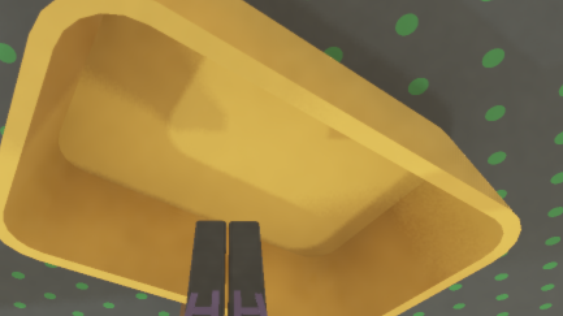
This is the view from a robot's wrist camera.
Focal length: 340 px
| gripper advance to level with the tray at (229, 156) | 1.7 in. |
| left/right shift for the spot at (561, 272) | 8.1 in right. |
| remaining stroke from the fingertips to the spot at (561, 272) | 2.0 in. |
| left or right from the fingertips to the spot at (458, 55) | Right. |
